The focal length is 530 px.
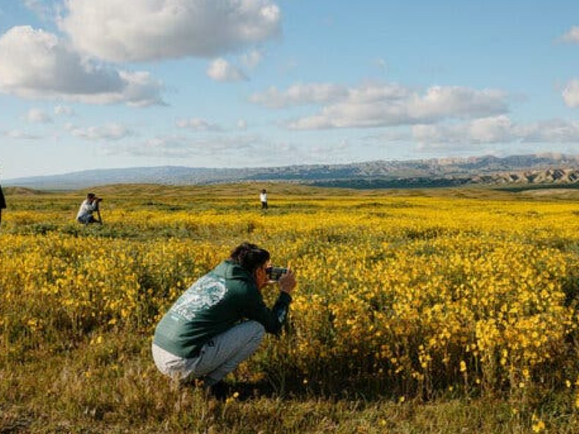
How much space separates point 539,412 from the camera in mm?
5198

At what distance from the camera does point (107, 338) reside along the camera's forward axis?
24.7 ft

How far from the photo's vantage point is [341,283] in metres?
8.86

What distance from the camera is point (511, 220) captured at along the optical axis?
27010 mm

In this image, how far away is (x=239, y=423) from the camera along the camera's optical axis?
5.04m

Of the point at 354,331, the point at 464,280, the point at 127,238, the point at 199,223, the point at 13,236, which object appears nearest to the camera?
the point at 354,331

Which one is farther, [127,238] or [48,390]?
[127,238]

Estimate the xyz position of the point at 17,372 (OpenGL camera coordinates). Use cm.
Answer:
(-318, -182, -631)

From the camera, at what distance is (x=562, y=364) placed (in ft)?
19.3

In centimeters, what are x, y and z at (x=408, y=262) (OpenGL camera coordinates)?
(239, -91, -1067)

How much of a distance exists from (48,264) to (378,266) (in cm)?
604

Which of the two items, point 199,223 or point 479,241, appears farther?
point 199,223

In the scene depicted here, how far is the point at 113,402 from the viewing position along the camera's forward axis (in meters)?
5.39

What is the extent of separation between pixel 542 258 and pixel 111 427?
9.04 metres

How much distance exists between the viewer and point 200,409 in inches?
205

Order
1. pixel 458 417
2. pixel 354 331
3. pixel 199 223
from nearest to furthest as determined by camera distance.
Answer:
pixel 458 417, pixel 354 331, pixel 199 223

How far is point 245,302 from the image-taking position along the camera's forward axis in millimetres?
5528

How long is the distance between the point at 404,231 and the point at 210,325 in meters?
16.8

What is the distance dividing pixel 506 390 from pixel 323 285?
11.4ft

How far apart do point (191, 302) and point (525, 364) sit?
12.1 ft

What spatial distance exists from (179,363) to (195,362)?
0.17 m

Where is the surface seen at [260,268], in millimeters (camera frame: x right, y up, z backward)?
(-306, -558, -5763)

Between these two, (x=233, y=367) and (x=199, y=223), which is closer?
(x=233, y=367)
